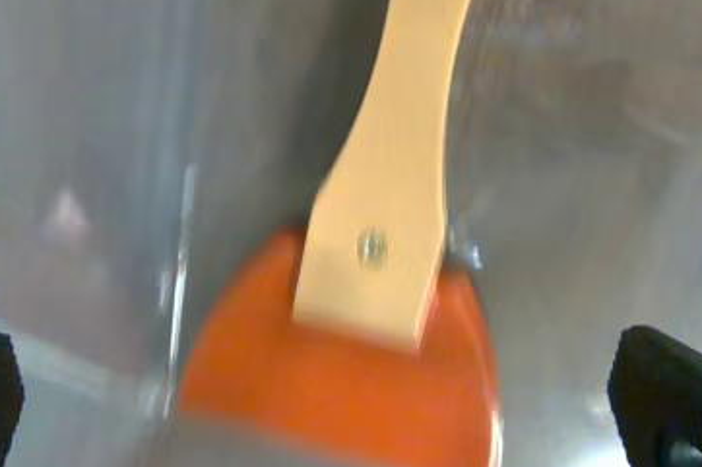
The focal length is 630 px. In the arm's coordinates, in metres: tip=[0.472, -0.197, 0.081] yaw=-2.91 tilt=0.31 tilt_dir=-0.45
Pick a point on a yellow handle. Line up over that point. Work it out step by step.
Yellow handle: pixel (377, 237)
Going straight down, the gripper lands at: (377, 216)
Error right in the picture ≈ 0.000 m
Error up in the picture ≈ -0.005 m
Picture right, in the arm's axes = (cos(yaw), sin(yaw)) = (cos(-2.91), sin(-2.91)) = (-0.973, -0.230)
Picture up, in the arm's axes = (-sin(yaw), cos(yaw)) = (0.230, -0.973)
Move = error right × picture right + error up × picture up = 0.000 × (-0.973, -0.230) + (-0.005) × (0.230, -0.973) = (-0.001, 0.005) m
New position = tip + move = (0.472, -0.197) + (-0.001, 0.005) = (0.471, -0.192) m
Length of the move = √((-0.001)² + 0.005²) = 0.005 m
Lined up already (within 0.02 m)? 0.005 < 0.02, so yes
